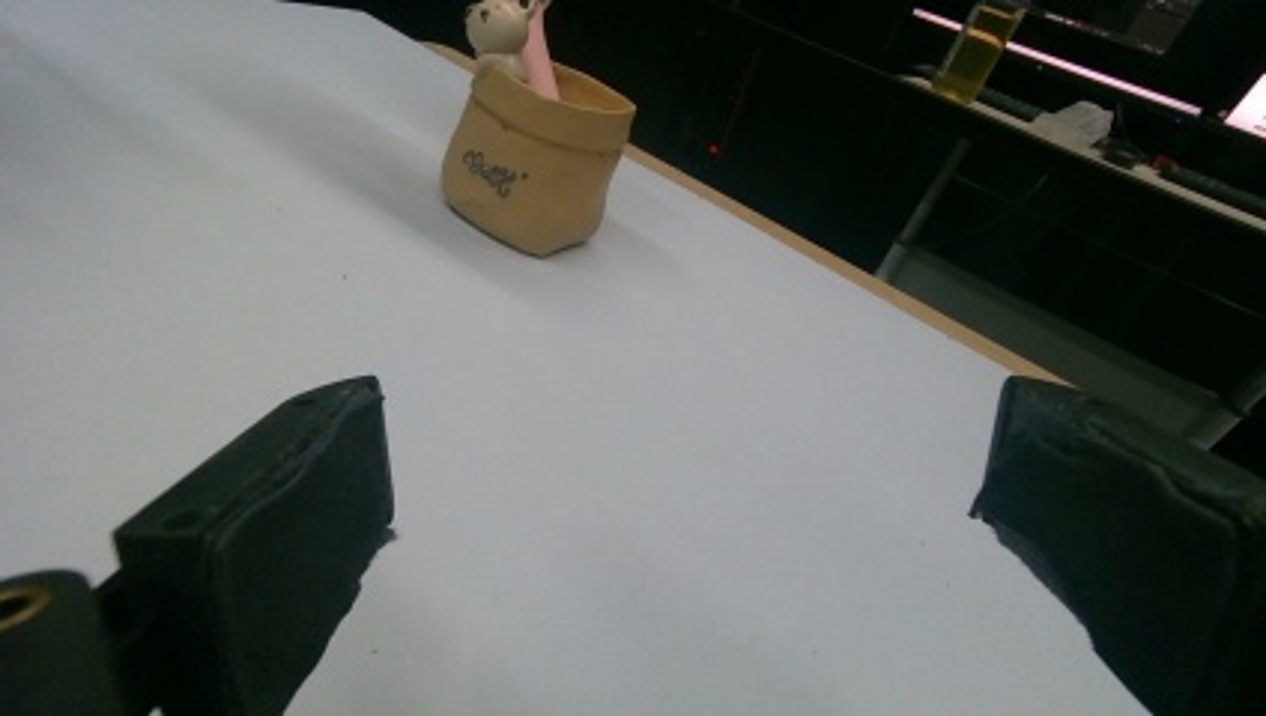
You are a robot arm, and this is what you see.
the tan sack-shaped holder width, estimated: 7.6 centimeters
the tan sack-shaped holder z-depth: 29.6 centimeters
